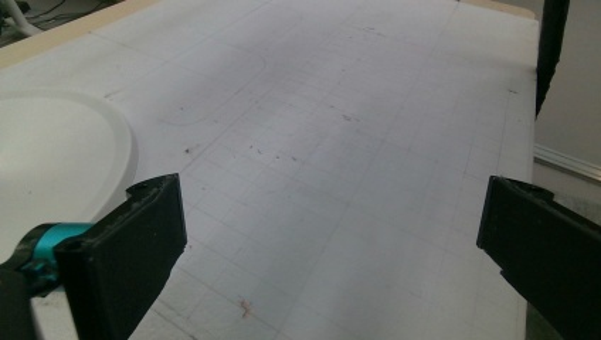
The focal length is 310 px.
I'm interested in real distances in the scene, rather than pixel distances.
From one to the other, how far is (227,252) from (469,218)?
0.172 metres

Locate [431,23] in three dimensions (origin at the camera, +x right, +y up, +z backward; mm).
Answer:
(200, 220, -458)

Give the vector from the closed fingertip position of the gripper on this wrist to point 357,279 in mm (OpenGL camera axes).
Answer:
(25, -61, -74)

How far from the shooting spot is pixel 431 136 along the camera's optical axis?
0.283m

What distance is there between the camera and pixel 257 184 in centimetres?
23.2

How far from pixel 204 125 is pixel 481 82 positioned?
31.0 centimetres

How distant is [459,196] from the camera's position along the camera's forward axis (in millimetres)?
236

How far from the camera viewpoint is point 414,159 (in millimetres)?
261

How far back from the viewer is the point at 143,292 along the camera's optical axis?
72 mm

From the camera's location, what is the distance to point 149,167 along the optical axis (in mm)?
237

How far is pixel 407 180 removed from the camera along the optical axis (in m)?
0.244

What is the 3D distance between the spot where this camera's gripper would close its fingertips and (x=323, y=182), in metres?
0.126

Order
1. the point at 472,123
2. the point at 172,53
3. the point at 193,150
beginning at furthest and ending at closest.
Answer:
1. the point at 172,53
2. the point at 472,123
3. the point at 193,150

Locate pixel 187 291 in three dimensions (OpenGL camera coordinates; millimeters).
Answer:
(-64, -70, -175)

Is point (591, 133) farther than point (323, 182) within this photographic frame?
Yes

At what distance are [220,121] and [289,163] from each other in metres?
0.081

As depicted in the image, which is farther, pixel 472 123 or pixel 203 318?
pixel 472 123

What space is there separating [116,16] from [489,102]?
48.2 cm

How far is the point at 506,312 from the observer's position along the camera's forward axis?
0.178 m

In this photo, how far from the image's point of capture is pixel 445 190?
0.239m

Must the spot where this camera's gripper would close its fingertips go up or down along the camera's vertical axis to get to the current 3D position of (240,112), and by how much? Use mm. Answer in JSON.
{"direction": "up", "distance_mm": 60}

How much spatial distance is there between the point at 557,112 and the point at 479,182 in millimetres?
908

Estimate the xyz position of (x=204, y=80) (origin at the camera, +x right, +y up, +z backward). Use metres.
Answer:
(-0.099, 0.094, -0.323)

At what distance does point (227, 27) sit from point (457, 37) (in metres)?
0.320

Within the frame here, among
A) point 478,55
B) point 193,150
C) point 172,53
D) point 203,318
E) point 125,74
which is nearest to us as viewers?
point 203,318

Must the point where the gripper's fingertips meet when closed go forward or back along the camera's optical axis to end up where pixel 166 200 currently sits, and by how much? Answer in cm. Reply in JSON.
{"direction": "back", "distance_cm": 2.9}

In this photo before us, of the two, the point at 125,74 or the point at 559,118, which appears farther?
the point at 559,118
